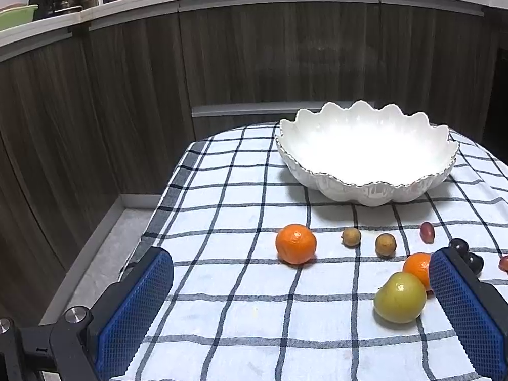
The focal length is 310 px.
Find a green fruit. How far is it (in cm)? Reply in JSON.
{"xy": [401, 299], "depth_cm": 23.3}
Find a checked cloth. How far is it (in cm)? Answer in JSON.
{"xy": [263, 366], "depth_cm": 21.9}
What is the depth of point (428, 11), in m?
0.789
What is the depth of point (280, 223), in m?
0.390
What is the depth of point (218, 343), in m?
0.237
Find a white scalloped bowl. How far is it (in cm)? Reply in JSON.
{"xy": [368, 156], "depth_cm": 53.6}
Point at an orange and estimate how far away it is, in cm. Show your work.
Position in the image: (294, 240)
Edges: (291, 224), (301, 263)
Size in the image = √((301 − 291)² + (263 − 224)²) = 40 px
True size ≈ 4.3 cm
Depth = focal length × true size / size in the image = 310 × 4.3 / 40 = 33.3 cm
